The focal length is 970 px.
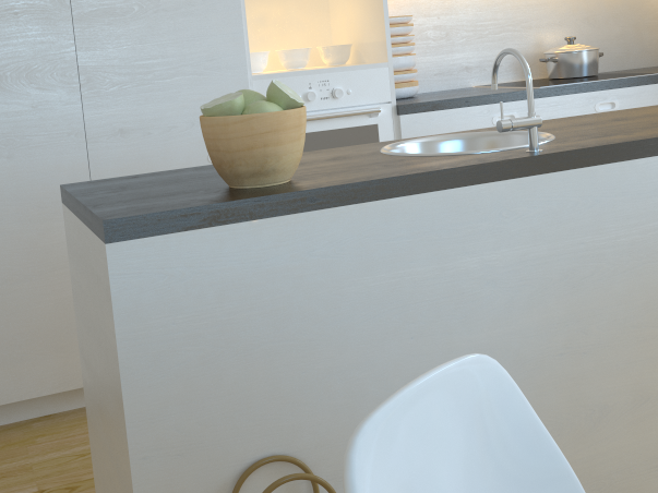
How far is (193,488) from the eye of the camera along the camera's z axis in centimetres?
174

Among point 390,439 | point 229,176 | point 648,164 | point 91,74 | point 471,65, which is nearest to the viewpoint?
point 390,439

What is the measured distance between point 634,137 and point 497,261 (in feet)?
1.42

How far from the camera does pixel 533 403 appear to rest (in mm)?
1991

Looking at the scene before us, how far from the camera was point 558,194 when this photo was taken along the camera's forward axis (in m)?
1.94

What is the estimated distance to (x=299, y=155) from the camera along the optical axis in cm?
184

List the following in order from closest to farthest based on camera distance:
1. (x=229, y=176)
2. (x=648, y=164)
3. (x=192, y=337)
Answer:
1. (x=192, y=337)
2. (x=229, y=176)
3. (x=648, y=164)

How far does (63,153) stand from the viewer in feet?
10.9

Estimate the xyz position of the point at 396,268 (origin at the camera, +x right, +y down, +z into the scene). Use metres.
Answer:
(0.13, 0.04, 1.83)

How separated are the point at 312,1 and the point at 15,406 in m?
2.03

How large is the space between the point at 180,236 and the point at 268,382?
314mm

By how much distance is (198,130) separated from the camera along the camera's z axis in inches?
137

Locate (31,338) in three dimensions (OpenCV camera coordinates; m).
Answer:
(-1.01, 0.31, 3.38)

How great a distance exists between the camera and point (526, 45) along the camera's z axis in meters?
4.61

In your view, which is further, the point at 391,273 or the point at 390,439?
the point at 391,273

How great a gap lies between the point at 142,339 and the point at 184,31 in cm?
197

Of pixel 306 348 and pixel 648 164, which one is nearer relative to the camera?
pixel 306 348

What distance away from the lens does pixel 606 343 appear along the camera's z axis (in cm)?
204

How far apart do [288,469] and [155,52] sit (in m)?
1.97

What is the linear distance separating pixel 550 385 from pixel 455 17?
2.79 meters

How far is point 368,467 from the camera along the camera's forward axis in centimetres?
80

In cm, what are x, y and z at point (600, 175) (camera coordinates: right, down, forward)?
(56, -15, 197)

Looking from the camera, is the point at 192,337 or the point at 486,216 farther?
the point at 486,216
